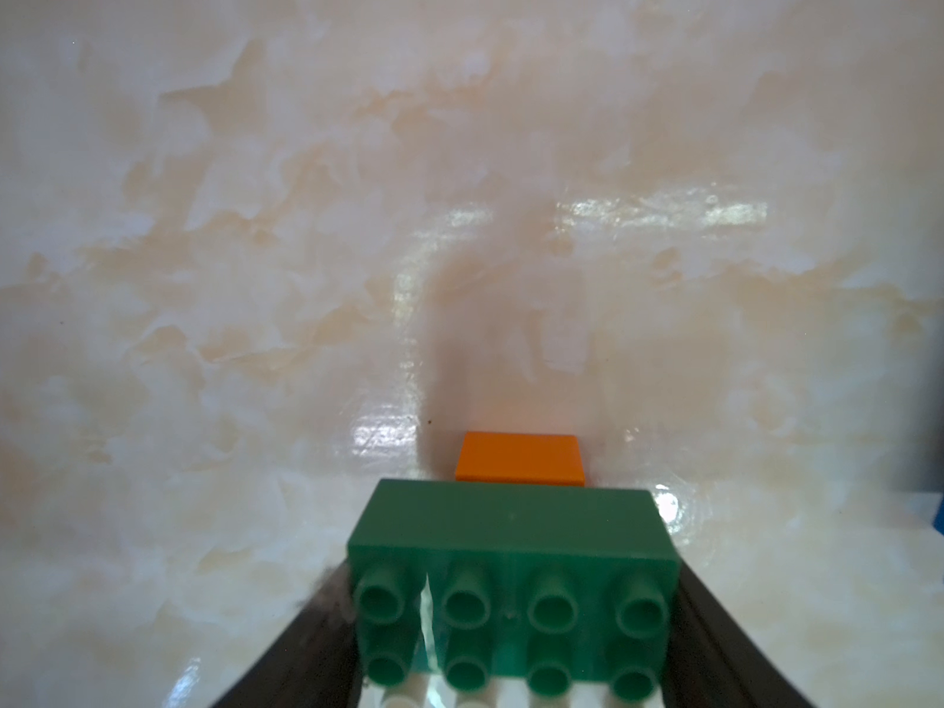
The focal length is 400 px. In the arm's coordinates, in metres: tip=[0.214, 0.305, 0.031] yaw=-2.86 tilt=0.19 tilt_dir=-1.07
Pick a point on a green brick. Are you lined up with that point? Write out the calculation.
Green brick: at (513, 551)
Where the gripper would land: (505, 571)
Gap right in the image ~ 0.002 m
Gap up in the image ~ 0.024 m
Image right, in the arm's axes = (cos(yaw), sin(yaw)) = (cos(-2.86), sin(-2.86)) = (-0.961, -0.278)
Image up, in the arm's axes = (-sin(yaw), cos(yaw)) = (0.278, -0.961)
Move = gap right * image right + gap up * image up = 0.002 * (-0.961, -0.278) + 0.024 * (0.278, -0.961) = (0.005, -0.024) m
Target = tip + move = (0.214, 0.305) + (0.005, -0.024) = (0.219, 0.281) m
Distance to move = sqrt(0.005**2 + (-0.024)**2) = 0.025 m
Lined up (within 0.02 m)? 0.025 >= 0.02, so no
